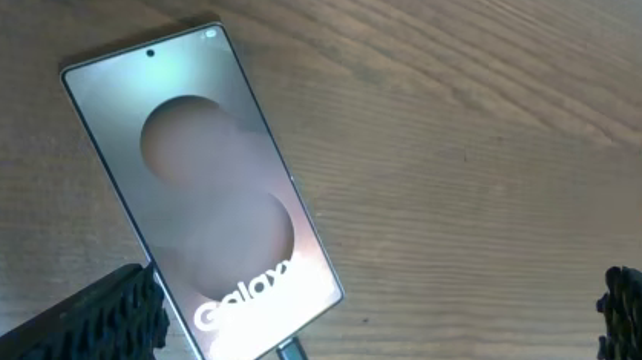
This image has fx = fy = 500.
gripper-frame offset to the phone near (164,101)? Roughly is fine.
Left 4 in, down 1 in, forward 6 in.

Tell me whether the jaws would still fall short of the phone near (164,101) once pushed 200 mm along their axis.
No.

